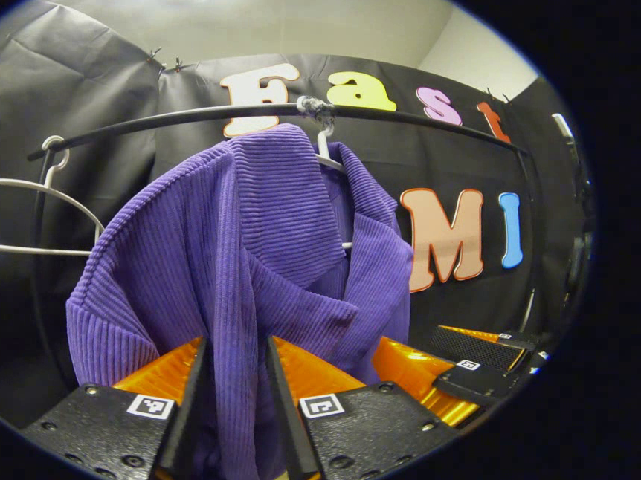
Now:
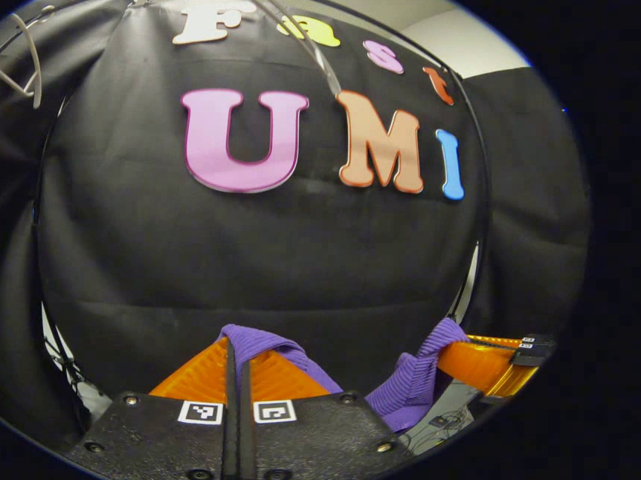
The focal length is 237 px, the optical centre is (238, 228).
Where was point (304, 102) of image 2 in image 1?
hidden
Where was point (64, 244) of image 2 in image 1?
hidden
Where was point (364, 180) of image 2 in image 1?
[425, 284]
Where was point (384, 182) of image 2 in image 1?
[444, 278]
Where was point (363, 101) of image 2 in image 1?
[427, 196]
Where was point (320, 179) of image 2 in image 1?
hidden
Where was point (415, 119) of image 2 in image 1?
[479, 194]
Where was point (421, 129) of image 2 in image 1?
[484, 203]
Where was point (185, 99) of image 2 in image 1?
hidden
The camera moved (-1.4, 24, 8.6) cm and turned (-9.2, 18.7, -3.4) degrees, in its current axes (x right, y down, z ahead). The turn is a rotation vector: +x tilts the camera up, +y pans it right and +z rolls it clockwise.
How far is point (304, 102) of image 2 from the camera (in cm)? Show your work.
Same point in image 1: hidden, so can't triangulate
Estimated depth ~ 51.6 cm
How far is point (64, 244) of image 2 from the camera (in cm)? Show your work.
Same point in image 1: hidden, so can't triangulate
Estimated depth ~ 42.7 cm
